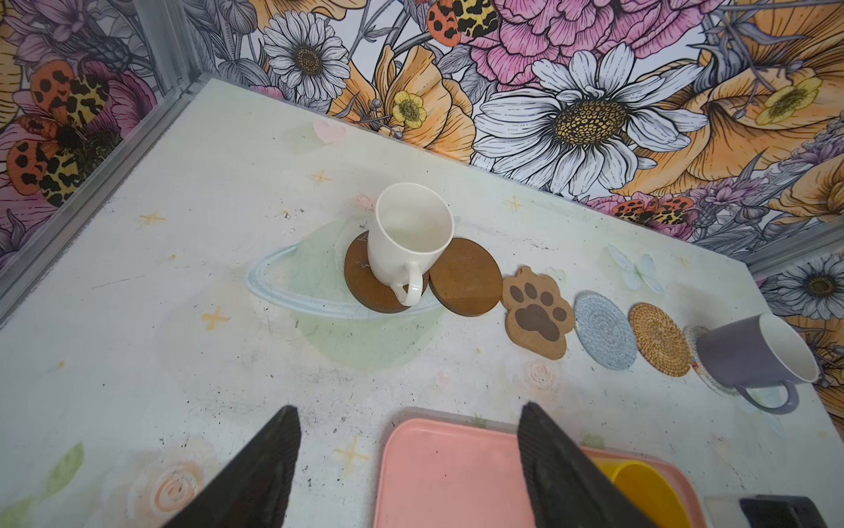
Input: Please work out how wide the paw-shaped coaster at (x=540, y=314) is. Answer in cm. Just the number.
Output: 11.3
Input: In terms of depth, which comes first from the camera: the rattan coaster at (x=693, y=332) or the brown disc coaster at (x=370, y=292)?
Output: brown disc coaster
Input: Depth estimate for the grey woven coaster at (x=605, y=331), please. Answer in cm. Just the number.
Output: 43.7
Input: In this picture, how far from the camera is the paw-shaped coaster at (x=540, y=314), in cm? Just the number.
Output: 41.7
